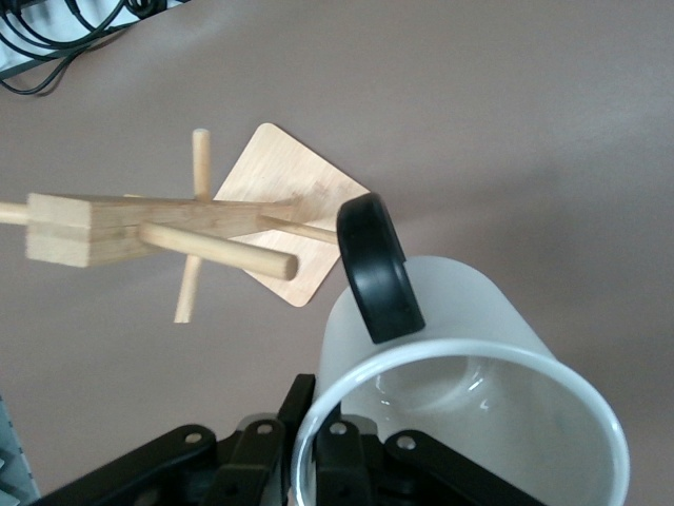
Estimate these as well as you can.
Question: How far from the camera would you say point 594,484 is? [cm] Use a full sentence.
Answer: Point 594,484 lies at roughly 12.6 cm from the camera.

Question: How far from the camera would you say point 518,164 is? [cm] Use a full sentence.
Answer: Point 518,164 lies at roughly 44.8 cm from the camera.

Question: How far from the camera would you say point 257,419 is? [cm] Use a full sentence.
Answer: Point 257,419 lies at roughly 12.4 cm from the camera.

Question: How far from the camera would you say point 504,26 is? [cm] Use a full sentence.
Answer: Point 504,26 lies at roughly 43.4 cm from the camera.

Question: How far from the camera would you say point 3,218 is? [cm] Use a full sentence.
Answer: Point 3,218 lies at roughly 17.1 cm from the camera.

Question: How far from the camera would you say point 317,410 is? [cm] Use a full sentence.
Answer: Point 317,410 lies at roughly 11.8 cm from the camera.

